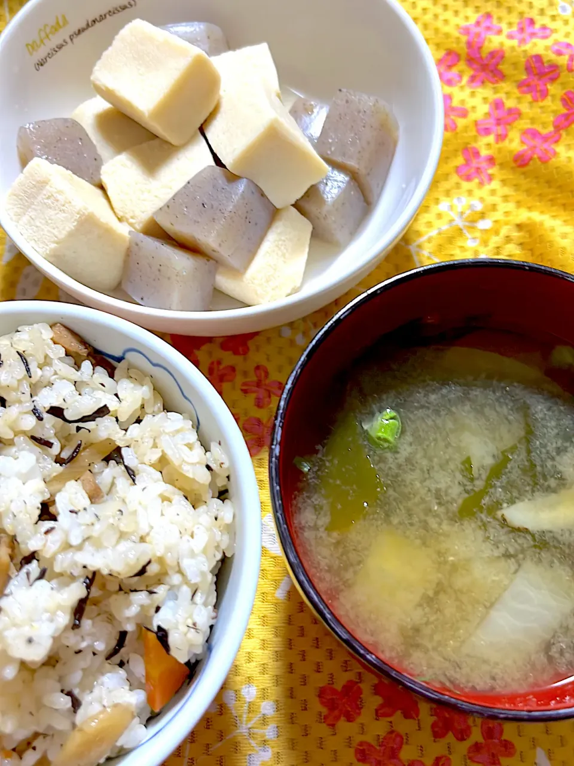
### Which is nearer to us in this shot, the gray konjac piece @ (218,216) or point (45,515)?
point (45,515)

### What is the distance between the camera and the cube of koya tofu @ (260,133)?
approx. 270 millimeters

### What is the distance between the camera and point (176,109)?
approx. 276 millimeters

### Tell me how far into the scene point (304,6) sits, measured from the camera.
approx. 295 millimeters

### What's the range from the camera to point (267,390)?
approx. 276 millimeters

